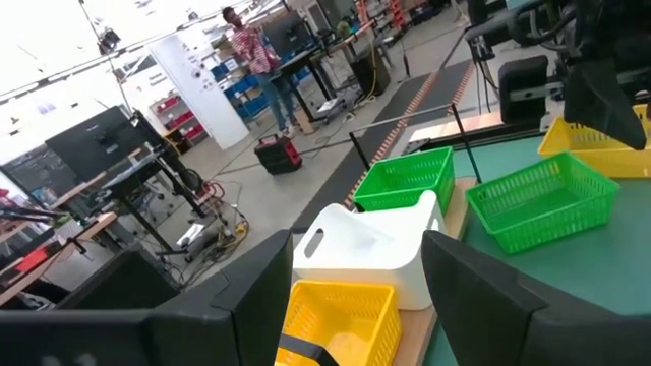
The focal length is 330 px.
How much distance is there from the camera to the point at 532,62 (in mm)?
298

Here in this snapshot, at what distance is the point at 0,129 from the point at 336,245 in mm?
4471

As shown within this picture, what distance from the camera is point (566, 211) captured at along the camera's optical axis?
0.41 metres

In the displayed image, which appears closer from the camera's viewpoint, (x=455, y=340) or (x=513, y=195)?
(x=455, y=340)

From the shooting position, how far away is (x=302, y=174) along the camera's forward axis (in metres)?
3.44

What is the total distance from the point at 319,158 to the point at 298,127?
3.906 ft

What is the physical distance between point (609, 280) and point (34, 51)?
5.00 m

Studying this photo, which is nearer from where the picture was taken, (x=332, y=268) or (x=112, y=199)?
(x=332, y=268)

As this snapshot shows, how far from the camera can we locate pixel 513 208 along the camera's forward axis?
518 millimetres

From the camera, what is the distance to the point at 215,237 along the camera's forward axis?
10.518 feet

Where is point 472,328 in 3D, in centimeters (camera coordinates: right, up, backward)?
(3.4, -3.3, -7.7)

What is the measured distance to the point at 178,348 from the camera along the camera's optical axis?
0.135ft

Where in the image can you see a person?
(247,51)

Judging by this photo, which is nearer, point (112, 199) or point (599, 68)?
point (599, 68)

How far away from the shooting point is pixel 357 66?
429.9cm

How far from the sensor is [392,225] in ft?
1.66

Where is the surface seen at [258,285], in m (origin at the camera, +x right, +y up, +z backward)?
(-0.015, -0.022, -0.072)

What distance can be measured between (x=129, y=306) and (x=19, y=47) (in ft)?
10.56
